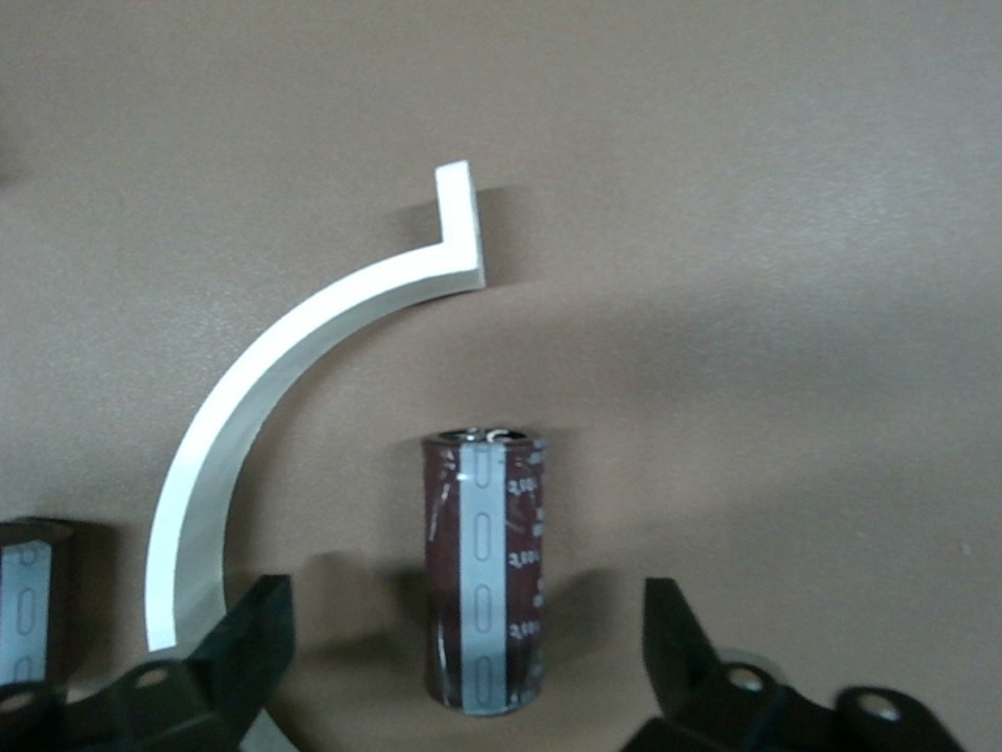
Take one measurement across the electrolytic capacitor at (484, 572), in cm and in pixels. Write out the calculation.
True size ≈ 2.6 cm
Endpoints: (426, 572), (542, 572)
Size in pixels = 542 - 426 = 116 px
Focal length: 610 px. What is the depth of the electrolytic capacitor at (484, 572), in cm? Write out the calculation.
Distance = focal length × true size / size in pixels = 610 × 2.6 / 116 = 13.7 cm
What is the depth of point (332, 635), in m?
0.162
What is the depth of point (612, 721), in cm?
16.4
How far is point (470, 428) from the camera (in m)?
0.159
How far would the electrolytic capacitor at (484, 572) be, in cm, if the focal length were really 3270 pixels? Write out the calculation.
Distance = focal length × true size / size in pixels = 3270 × 2.6 / 116 = 73.3 cm
